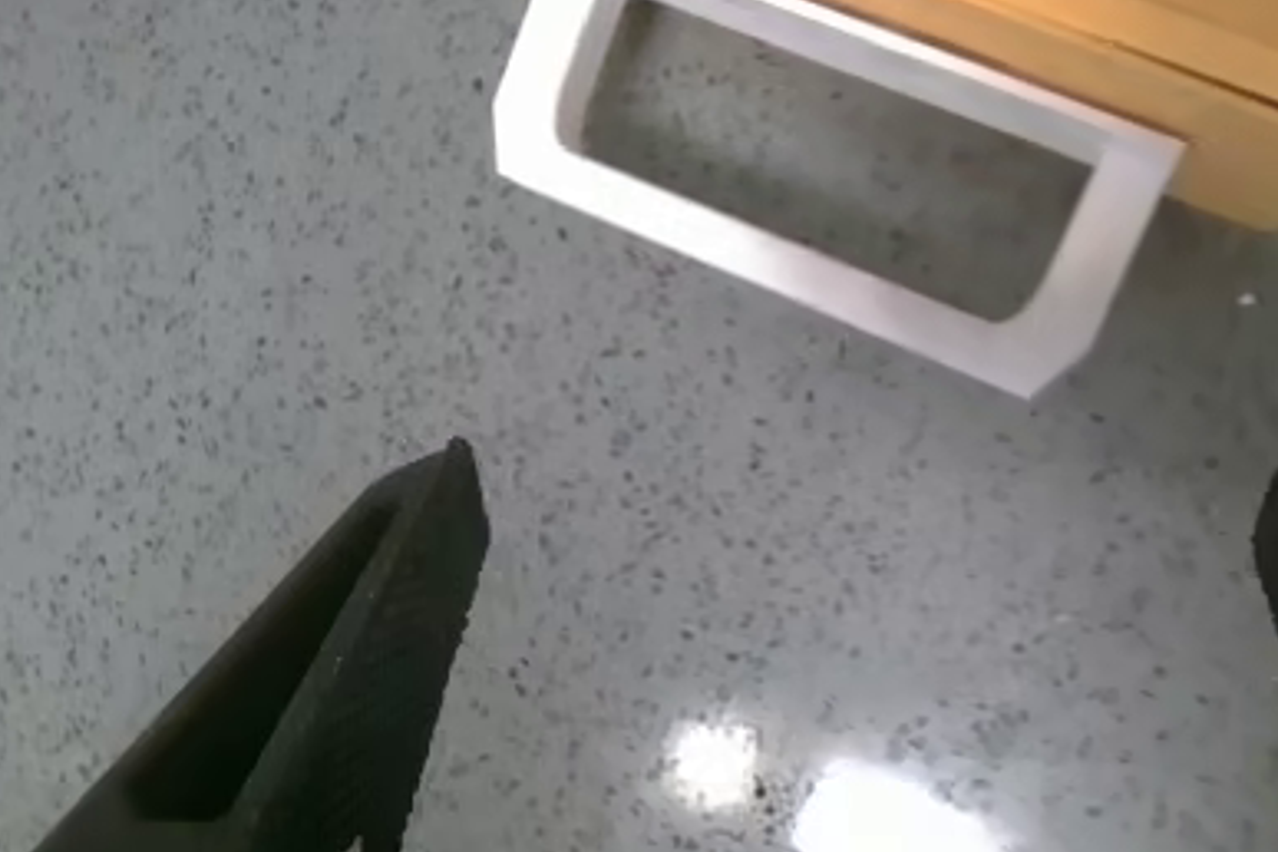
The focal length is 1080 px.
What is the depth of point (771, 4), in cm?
21.9
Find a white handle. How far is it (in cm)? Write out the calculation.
Pixel: (1012, 351)
Endpoints: (516, 46), (1121, 277)
Size in the image = sqrt((1121 - 516)**2 + (277 - 46)**2) = 648 px
Actual size ~ 14.4 cm
Depth = focal length * actual size / size in the image = 1080 * 14.4 / 648 = 24.0 cm
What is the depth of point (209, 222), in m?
0.309
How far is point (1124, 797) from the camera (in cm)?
26.8
